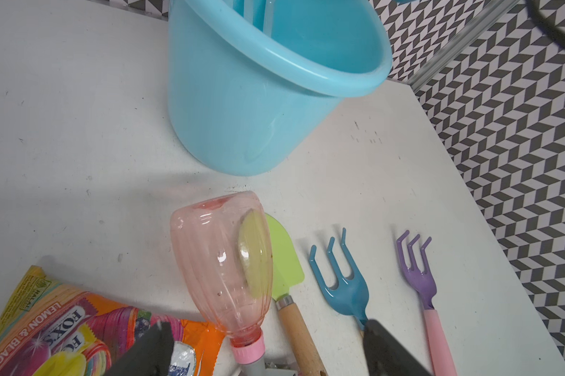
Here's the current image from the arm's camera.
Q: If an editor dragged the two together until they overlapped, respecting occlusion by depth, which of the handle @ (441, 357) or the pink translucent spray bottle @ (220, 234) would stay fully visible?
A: the pink translucent spray bottle
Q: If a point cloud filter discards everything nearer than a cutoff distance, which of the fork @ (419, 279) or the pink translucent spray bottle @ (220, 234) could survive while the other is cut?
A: the fork
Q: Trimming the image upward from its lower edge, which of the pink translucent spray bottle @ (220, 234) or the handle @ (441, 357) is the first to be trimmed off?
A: the handle
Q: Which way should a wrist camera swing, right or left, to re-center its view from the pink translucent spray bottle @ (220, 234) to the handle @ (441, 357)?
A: right
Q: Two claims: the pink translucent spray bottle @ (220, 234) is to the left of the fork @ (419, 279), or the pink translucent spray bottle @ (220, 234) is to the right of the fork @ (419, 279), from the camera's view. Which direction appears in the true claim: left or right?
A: left
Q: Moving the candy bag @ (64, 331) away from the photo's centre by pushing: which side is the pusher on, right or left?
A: right
